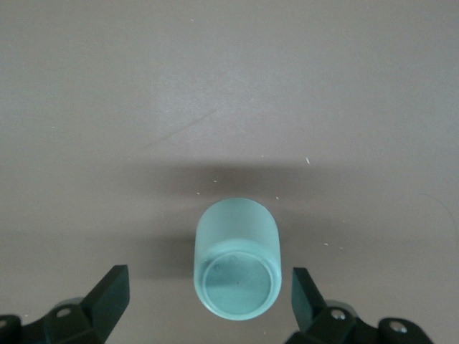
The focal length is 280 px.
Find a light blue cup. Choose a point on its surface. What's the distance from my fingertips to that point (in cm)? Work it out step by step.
Where the fingertips would meet: at (213, 274), depth ≈ 16.4 cm
Light blue cup: at (238, 277), depth ≈ 17.0 cm
Forward = object depth − fingertip depth = 17.0 − 16.4 = 0.6 cm
Right of the fingertips ≈ 1.5 cm
Down from the fingertips ≈ 0.4 cm
Distance = √(forward² + right² + down²) = √(0.6² + 1.5² + 0.4²) = 1.7 cm
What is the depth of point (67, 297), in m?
0.27
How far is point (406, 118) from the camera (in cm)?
24.2
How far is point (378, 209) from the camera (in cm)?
25.2
